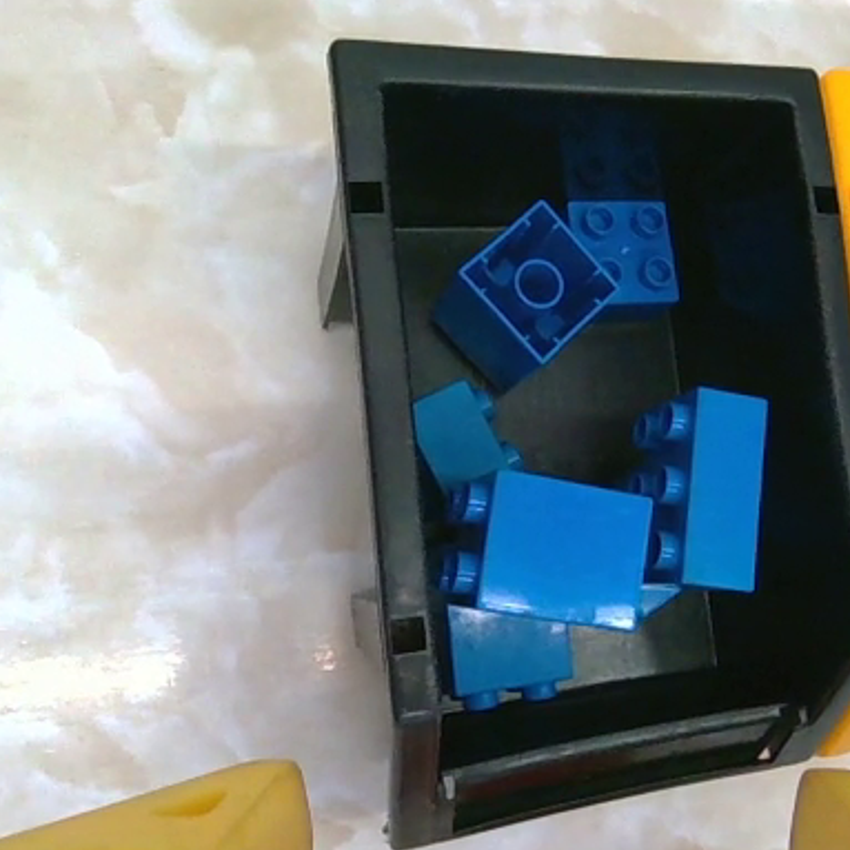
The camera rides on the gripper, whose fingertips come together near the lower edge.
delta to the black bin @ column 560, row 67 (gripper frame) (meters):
0.002 to the right; 0.072 up; 0.150 forward
